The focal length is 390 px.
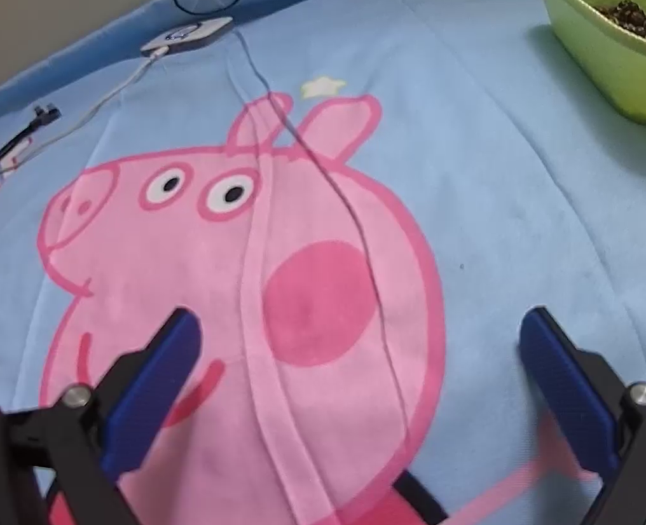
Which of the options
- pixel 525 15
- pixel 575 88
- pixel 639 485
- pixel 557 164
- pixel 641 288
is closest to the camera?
pixel 639 485

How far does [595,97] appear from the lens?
6.36 inches

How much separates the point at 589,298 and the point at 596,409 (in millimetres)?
57

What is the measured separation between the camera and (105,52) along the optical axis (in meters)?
0.336

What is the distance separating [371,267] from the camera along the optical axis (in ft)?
0.454

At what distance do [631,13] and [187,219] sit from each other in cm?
33.3

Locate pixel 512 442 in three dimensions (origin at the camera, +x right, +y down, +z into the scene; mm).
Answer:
(52, 53, 94)

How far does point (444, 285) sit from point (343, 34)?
0.218 m

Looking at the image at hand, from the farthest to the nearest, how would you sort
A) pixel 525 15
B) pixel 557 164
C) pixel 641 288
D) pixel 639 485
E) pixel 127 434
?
pixel 525 15 > pixel 557 164 > pixel 641 288 > pixel 127 434 > pixel 639 485

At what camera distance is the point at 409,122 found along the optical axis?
0.583ft

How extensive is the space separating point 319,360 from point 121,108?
265mm

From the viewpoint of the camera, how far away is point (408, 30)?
9.46 inches

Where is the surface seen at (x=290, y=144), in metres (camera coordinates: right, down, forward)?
(-0.016, -0.058, 0.188)

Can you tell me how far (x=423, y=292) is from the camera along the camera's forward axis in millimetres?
128

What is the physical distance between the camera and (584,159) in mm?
141

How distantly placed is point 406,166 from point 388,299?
6.4cm

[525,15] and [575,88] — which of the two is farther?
[525,15]

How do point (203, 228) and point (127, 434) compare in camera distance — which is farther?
point (203, 228)

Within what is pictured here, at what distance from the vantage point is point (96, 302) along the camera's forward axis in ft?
0.522

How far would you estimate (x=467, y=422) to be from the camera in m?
0.101

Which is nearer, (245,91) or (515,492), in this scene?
(515,492)

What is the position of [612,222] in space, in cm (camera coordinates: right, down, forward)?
(11.2, -1.2, 12.1)

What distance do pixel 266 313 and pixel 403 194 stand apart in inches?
2.80
